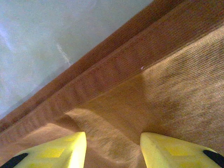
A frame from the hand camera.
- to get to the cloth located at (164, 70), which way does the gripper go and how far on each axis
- To get to the cloth located at (164, 70): 2.2 centimeters right, 5.2 centimeters up and 1.0 centimeters back.
